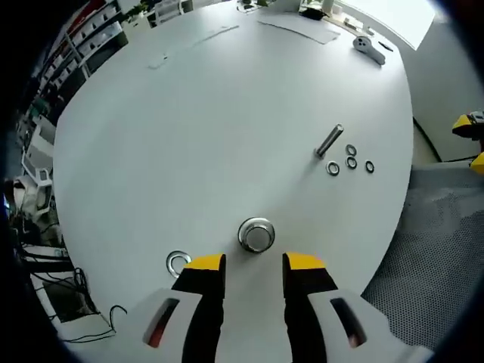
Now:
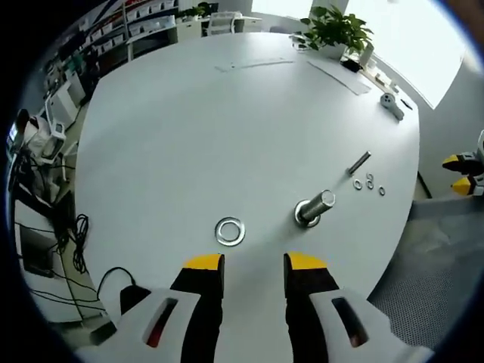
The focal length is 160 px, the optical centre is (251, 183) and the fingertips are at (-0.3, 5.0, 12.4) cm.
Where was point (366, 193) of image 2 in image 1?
[347, 175]
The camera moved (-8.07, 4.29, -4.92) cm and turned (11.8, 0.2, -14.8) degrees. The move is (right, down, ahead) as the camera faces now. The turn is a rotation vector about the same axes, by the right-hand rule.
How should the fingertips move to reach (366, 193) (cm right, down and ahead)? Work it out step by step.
Same point in image 1: (347, 175)
Lens distortion: noticeable, but triangulation still works here
Corrected for the turn = (347, 175) rotated by (-11.8, -0.2, 14.8) degrees = (343, 233)
Shift in y = 233 - 193 = 40 px
Pixels from centre = 233 - 183 = 50 px
Depth = (focal length * move down - pixels from centre * move ahead) / shift = (160 * 4.29 - 50 * (-4.92)) / 40 = (686.4 - (-246)) / 40 = 932.4 / 40 = 23.3 cm
Right of the camera: about 20.6 cm
Down from the camera: about 1.9 cm
From the fingertips = (right, down, depth) - fingertips = (20.6, 1.9, 23.3) - (-0.3, 5.0, 12.4) = (20.9, -3.1, 10.9) cm
If I closed now, would that point be between the fingertips? no
